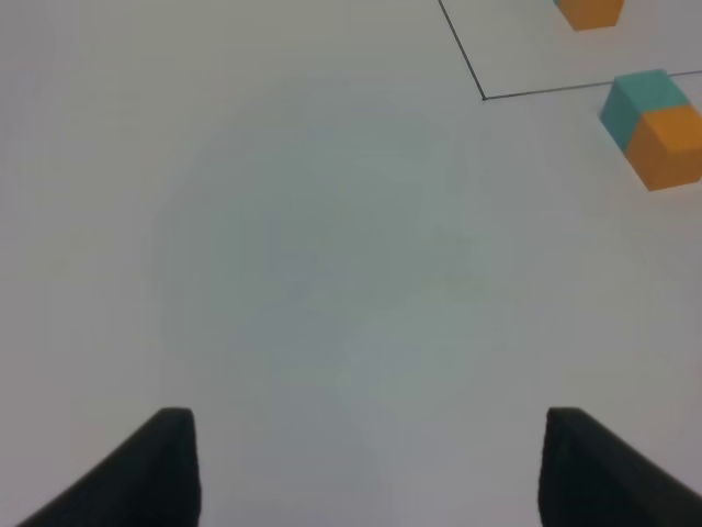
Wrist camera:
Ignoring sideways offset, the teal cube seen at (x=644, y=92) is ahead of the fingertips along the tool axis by 0.397 meters.
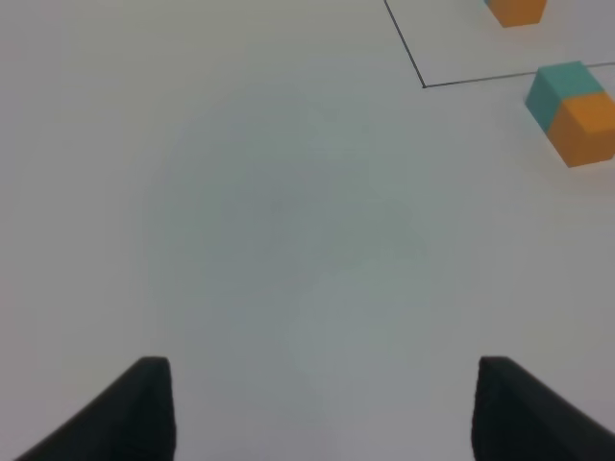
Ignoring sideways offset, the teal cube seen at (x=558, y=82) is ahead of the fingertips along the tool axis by 0.396 meters.
